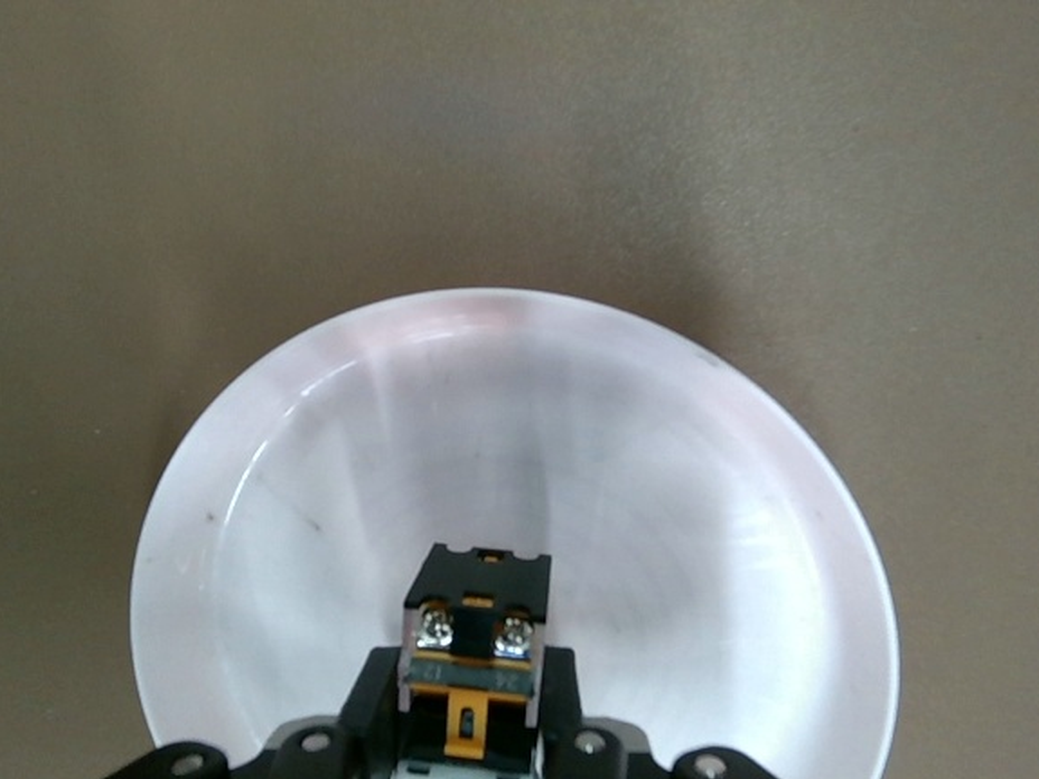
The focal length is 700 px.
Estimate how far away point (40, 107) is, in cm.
16.6
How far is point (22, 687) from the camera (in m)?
0.20
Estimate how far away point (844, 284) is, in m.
0.15
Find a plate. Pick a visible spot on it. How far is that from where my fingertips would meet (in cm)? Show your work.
Where the fingertips would meet: at (475, 691), depth ≈ 16.4 cm
Plate: at (530, 423), depth ≈ 16.4 cm
Ahead = object depth - fingertip depth = 16.4 - 16.4 = 0.0 cm
Right of the fingertips ≈ 1.3 cm
Down from the fingertips ≈ -6.3 cm
Straight-line distance = sqrt(ahead^2 + right^2 + down^2) = sqrt(0.0^2 + 1.3^2 + (-6.3)^2) = 6.4 cm
